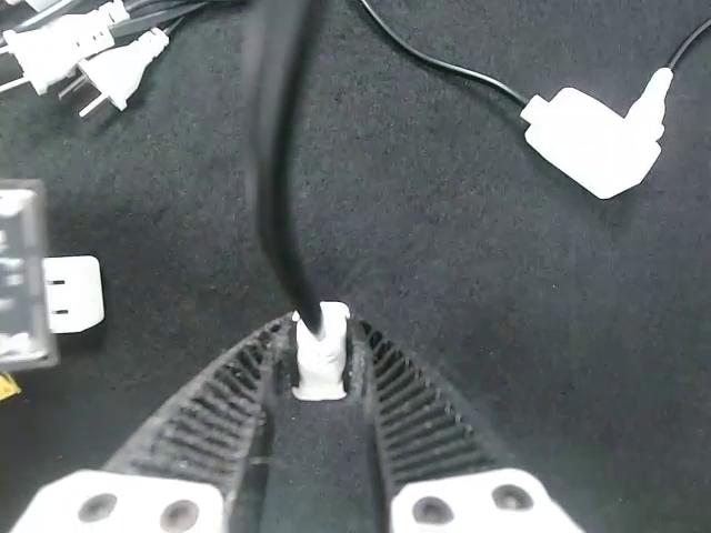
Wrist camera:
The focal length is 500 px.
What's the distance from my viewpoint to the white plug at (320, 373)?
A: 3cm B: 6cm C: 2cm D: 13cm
D
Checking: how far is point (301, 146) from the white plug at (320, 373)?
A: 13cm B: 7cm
A
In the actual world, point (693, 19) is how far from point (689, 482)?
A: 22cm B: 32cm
A
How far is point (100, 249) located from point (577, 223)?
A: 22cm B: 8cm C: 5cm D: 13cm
A
